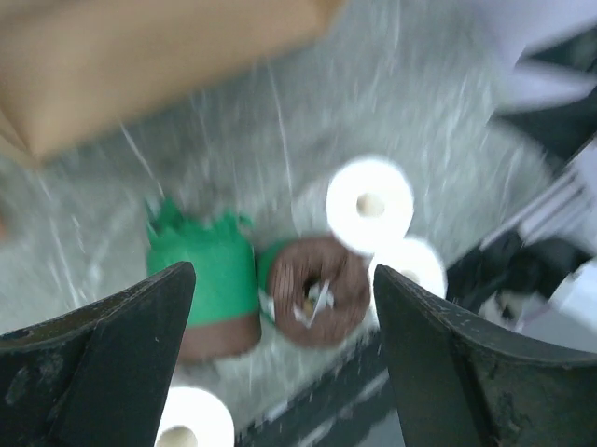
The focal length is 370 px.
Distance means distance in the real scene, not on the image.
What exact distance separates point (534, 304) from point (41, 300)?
0.731 m

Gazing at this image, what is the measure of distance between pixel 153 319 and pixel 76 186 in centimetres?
38.8

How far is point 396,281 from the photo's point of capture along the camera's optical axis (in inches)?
4.54

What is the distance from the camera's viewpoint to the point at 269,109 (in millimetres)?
507

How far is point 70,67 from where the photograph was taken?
37.1 centimetres

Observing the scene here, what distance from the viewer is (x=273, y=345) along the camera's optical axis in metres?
0.480

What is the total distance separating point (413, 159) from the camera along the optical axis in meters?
0.576

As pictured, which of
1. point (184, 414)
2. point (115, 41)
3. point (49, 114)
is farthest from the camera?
point (115, 41)

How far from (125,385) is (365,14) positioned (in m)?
0.629

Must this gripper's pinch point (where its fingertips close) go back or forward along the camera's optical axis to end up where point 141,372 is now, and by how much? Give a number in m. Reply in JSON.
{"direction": "back", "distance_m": 0.049}

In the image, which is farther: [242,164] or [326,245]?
[242,164]

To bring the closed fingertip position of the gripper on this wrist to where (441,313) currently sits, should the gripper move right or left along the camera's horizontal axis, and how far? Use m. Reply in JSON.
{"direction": "right", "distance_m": 0.034}

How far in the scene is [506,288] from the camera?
518 millimetres

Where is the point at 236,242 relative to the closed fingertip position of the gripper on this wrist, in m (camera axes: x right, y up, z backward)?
(-0.065, 0.001, -0.236)

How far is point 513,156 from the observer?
647 millimetres

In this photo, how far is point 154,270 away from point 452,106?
0.535 meters

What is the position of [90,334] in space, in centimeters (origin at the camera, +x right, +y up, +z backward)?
(-4.5, -2.3, -7.8)

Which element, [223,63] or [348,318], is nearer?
[348,318]

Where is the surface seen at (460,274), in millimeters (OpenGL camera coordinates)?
(258, -77, -577)

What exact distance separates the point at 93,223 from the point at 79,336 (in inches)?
15.80

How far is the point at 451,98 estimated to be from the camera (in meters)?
0.613

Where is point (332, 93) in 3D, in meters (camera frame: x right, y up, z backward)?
(0.052, 0.197, -0.541)

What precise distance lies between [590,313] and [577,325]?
0.288m

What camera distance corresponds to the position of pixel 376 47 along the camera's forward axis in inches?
22.59

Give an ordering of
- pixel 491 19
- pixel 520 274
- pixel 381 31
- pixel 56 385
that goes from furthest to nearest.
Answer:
pixel 491 19
pixel 381 31
pixel 520 274
pixel 56 385

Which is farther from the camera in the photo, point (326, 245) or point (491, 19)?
point (491, 19)

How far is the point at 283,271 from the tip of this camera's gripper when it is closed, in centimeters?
22.0
